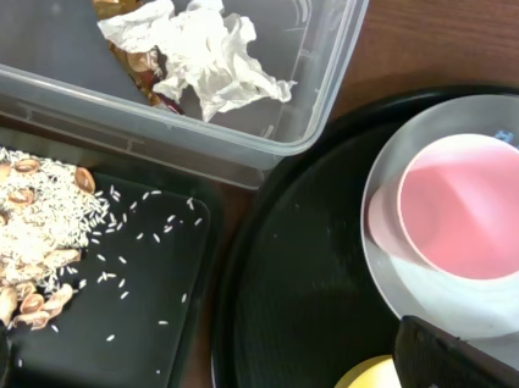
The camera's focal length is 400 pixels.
Query: Find the left/right offset of the black rectangular tray @ <87, 376> relative to the tips of the gripper. Answer in cm.
Result: 8.4 cm to the left
Query: Does aligning the hand with the cup @ <462, 212> involve moving right? Write 1 for yes and 0 for no.
Result: 1
Query: how far till the fingertips are even with the black rectangular tray @ <87, 376>
Answer in cm.
Result: 12.5 cm
